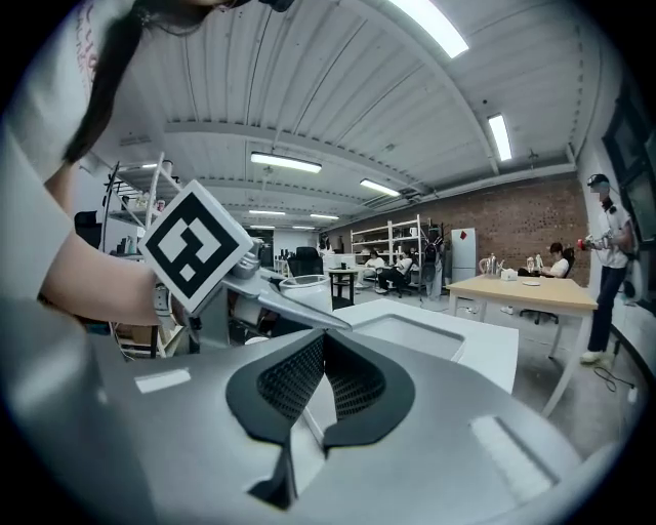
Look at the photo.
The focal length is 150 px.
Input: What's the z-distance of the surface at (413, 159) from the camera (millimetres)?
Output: About 2332 mm.
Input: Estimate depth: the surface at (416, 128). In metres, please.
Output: About 1.569 m.
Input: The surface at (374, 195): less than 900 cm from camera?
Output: Yes.
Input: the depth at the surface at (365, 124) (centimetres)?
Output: About 163.3 cm.
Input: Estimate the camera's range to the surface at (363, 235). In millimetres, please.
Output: About 4789 mm.
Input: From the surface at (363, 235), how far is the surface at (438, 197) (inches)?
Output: About 93.8 in.
